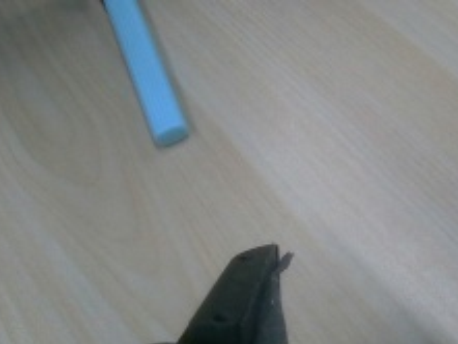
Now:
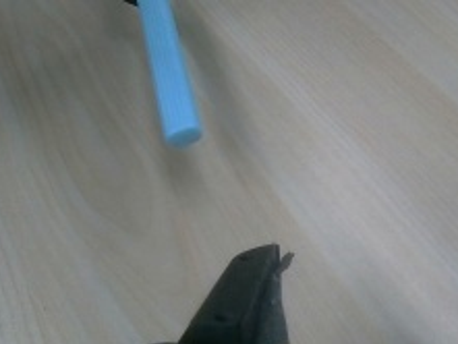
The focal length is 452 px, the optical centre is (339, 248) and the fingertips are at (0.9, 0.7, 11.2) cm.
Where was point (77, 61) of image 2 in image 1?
[20, 22]
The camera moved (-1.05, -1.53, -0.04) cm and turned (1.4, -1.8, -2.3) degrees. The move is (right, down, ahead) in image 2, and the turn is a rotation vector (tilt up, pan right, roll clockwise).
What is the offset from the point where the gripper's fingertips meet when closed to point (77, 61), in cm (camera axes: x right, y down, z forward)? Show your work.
In image 1: (20, 22)
Lens distortion: small
Without the rotation = (20, 22) rotated by (-1.4, 1.8, 2.3) degrees = (53, 28)
Disparity in y = 28 − 61 = -33 px
Pixels from centre = 28 − 248 = -220 px
Depth = (focal length × move down − pixels from centre × move ahead) ÷ disparity = (452 × (-1.53) − (-220) × (-0.04)) ÷ (-33) = (-691.56 − 8.8) ÷ (-33) = -700.36 ÷ (-33) = 21.2 cm
Right of the camera ≈ -12.4 cm
Down from the camera ≈ -8.9 cm
From the fingertips = (right, down, depth) − fingertips = (-12.4, -8.9, 21.2) − (0.9, 0.7, 11.2) = (-13.3, -9.6, 10.0) cm
Between the fingers? no
